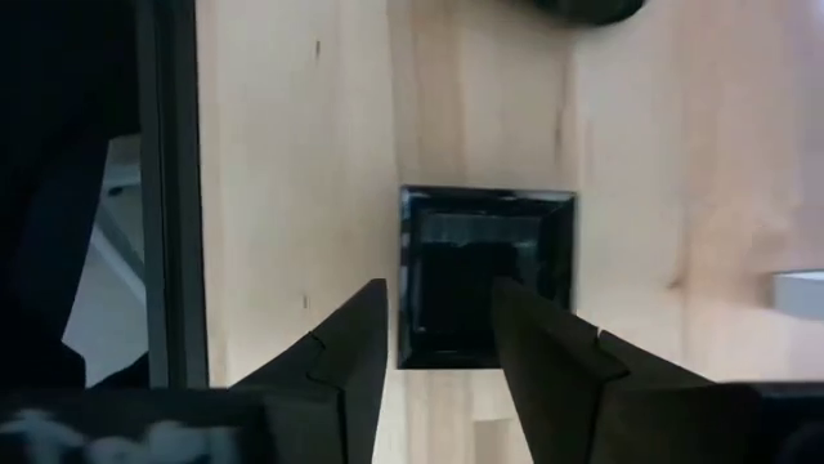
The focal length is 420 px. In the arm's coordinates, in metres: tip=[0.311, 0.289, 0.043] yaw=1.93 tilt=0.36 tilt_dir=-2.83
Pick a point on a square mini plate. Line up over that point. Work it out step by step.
Square mini plate: at (482, 233)
Going straight down, the gripper lands at: (439, 285)
Gap right in the image ≈ 0.015 m
Gap up in the image ≈ 0.017 m
Image right, in the arm's axes = (cos(yaw), sin(yaw)) = (cos(1.93), sin(1.93)) = (-0.352, 0.936)
Image up, in the arm's axes = (-sin(yaw), cos(yaw)) = (-0.936, -0.352)
Move = gap right × image right + gap up × image up = 0.015 × (-0.352, 0.936) + 0.017 × (-0.936, -0.352) = (-0.021, 0.008) m
Goal = tip + move = (0.311, 0.289) + (-0.021, 0.008) = (0.290, 0.297) m
Length of the move = √((-0.021)² + 0.008²) = 0.022 m
Lined up before the move (within 0.02 m)? 0.022 ≥ 0.02, so no
